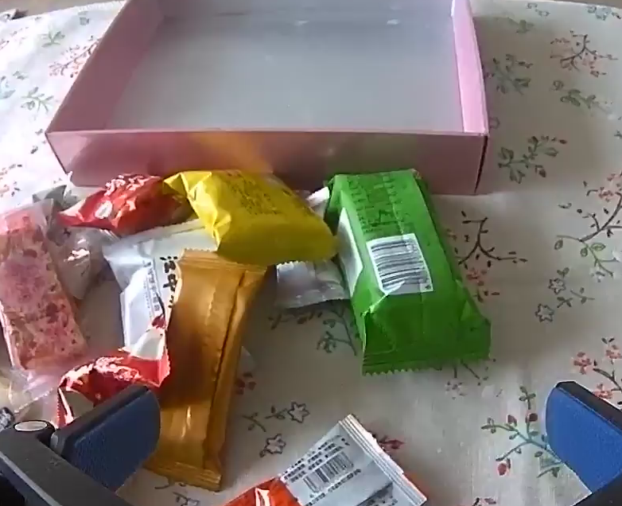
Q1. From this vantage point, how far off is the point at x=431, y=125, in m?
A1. 0.355 m

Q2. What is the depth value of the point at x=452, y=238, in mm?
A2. 304 mm

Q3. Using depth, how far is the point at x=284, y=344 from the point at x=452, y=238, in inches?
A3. 4.1 in

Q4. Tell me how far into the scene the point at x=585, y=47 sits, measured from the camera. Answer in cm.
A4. 39.7 cm

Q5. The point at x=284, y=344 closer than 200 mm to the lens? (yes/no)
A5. no

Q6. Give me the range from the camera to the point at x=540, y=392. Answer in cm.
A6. 24.5 cm

